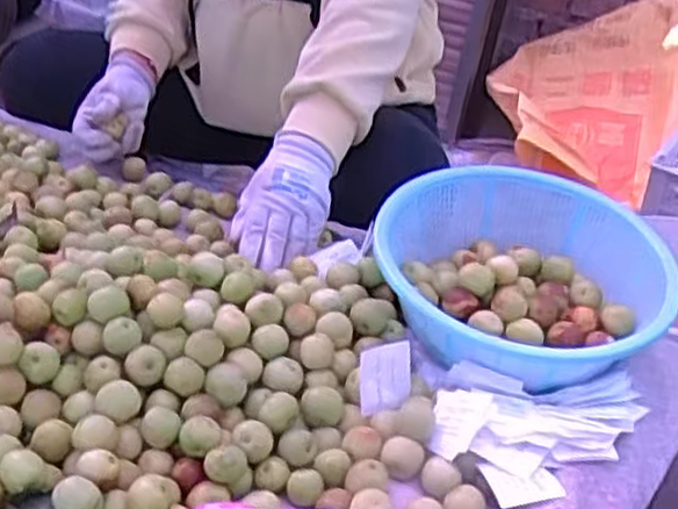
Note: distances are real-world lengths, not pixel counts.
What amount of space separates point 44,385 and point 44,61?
2.639 feet

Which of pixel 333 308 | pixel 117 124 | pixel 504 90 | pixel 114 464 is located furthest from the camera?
pixel 504 90

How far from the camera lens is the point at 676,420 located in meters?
0.79

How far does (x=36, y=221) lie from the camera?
0.95m

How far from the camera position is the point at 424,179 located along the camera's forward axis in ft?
3.05

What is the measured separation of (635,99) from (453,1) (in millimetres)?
479

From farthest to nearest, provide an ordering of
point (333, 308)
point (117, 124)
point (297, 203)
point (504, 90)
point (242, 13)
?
point (504, 90), point (242, 13), point (117, 124), point (297, 203), point (333, 308)

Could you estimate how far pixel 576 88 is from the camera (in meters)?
2.08

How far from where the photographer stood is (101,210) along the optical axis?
104.9 centimetres

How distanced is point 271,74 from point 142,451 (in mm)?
796

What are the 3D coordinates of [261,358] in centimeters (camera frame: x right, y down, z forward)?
(-6.8, 9.1, 76.4)

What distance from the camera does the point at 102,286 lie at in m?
0.76

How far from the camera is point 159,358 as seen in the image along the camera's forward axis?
2.349 feet

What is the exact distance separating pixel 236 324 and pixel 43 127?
0.67 metres

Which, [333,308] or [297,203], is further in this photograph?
[297,203]

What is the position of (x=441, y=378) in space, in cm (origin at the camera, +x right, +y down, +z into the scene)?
(9.6, 11.6, 81.7)

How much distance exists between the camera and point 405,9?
3.670 ft

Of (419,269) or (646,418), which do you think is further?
(419,269)

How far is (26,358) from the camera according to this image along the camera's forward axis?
695 millimetres

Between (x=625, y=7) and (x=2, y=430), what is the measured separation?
72.84 inches

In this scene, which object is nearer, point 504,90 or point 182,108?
point 182,108

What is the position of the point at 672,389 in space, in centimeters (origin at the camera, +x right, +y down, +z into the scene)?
(31.2, 12.7, 81.6)

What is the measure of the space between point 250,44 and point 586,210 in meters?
0.62
